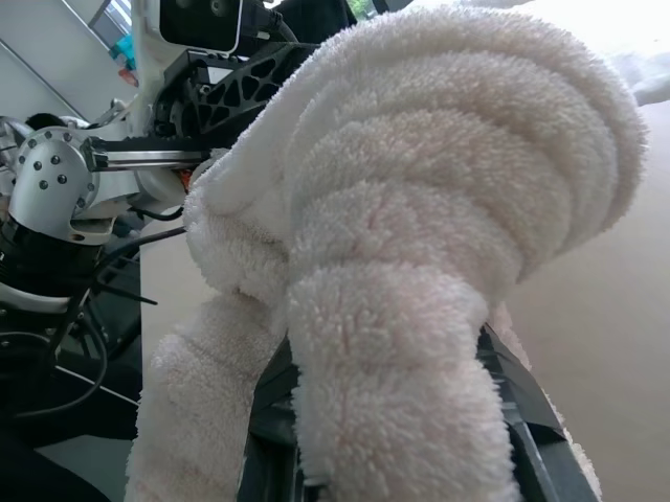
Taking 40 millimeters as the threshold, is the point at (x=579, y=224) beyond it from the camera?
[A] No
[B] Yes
B
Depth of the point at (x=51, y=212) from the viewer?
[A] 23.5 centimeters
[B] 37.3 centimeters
A
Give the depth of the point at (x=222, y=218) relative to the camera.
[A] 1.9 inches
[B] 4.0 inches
B
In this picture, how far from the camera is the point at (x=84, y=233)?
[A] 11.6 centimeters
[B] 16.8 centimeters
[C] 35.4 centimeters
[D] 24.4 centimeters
D
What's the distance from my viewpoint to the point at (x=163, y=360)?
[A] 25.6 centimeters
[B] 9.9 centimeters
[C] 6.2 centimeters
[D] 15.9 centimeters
B
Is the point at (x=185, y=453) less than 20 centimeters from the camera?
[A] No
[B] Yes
B
